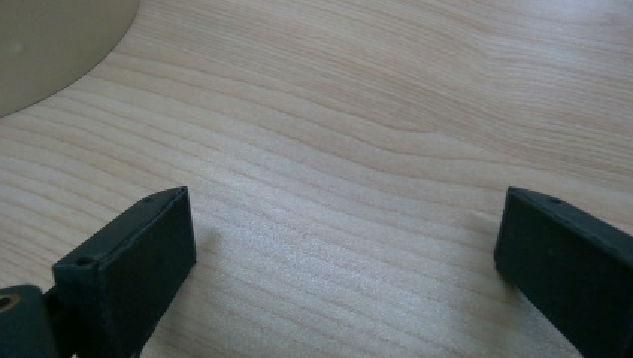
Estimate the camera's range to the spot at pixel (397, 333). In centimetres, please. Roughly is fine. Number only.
9
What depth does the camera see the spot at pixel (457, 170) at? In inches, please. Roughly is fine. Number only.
4
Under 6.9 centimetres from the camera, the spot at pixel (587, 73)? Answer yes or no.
No.
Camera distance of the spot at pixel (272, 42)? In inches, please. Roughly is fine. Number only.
6
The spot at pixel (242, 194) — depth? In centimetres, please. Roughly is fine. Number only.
11
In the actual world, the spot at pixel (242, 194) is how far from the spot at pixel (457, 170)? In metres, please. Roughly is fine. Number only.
0.07
